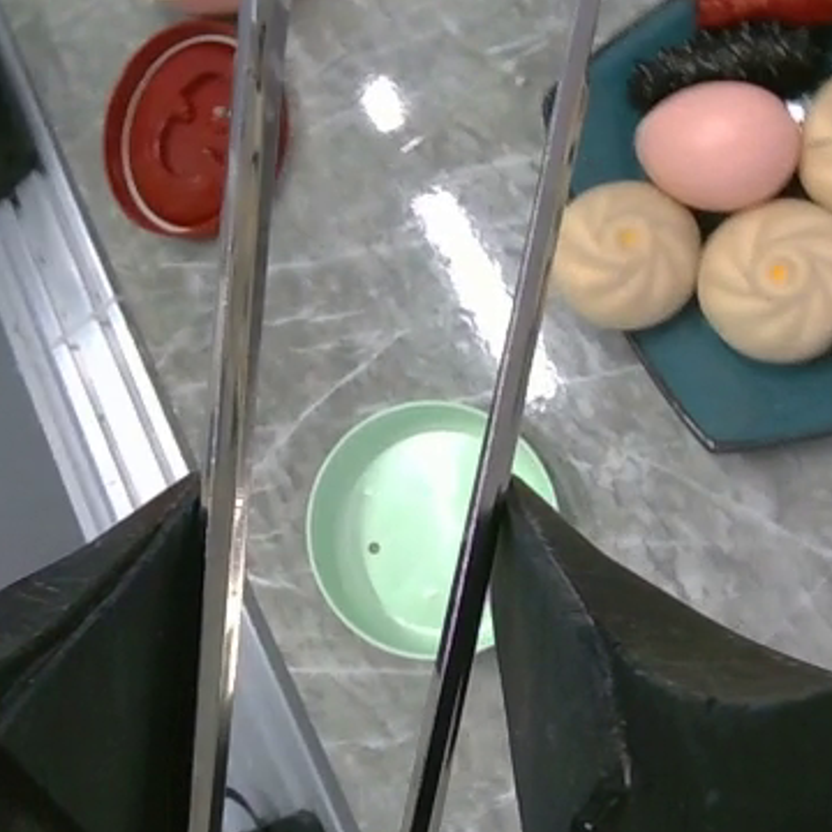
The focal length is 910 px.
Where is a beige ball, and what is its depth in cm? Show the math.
Pixel: (627, 257)
Edge pixels: (616, 326), (638, 182)
Size in the image = √((638 − 616)² + (326 − 182)²) = 146 px
True size ≈ 5.6 cm
Depth = focal length × true size / size in the image = 910 × 5.6 / 146 = 34.9 cm
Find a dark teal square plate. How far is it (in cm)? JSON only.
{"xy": [740, 403], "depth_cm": 34.9}
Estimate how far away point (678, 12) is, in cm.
36.5
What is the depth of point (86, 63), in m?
0.550
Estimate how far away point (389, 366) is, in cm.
44.6
